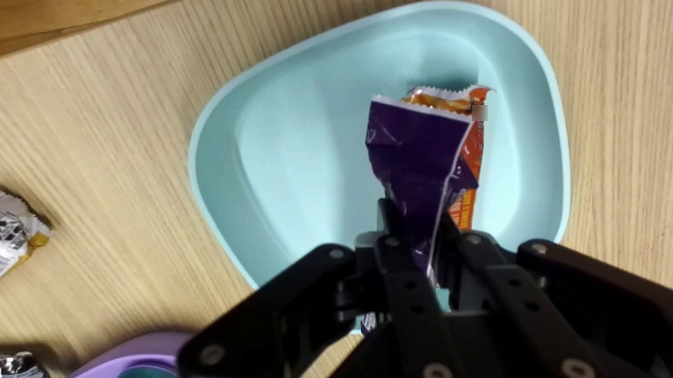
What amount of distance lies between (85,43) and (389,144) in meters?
0.160

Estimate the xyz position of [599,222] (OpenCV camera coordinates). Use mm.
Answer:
(171, 22, 255)

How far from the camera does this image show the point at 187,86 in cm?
20.4

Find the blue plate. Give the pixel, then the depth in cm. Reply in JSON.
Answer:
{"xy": [292, 138], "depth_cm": 21.8}

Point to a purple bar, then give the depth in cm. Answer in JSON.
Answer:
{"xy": [414, 144], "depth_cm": 13.7}

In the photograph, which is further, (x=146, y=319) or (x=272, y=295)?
(x=146, y=319)

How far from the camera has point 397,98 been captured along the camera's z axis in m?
0.207

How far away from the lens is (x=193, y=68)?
199 millimetres

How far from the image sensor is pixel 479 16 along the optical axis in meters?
0.162

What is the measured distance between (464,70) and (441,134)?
8.5 cm

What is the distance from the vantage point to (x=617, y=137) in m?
0.223

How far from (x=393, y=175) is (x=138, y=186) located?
16.6 cm

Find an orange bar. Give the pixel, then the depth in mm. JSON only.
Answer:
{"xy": [465, 208], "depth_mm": 211}

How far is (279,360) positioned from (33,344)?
32.5 centimetres

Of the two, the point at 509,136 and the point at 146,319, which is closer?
the point at 509,136

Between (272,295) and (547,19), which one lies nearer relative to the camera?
(272,295)

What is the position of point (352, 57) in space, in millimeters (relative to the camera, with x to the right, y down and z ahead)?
(8, -66, 196)

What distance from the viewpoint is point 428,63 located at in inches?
7.79

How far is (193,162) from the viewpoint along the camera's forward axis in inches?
7.57

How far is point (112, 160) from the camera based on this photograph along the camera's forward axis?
0.226m
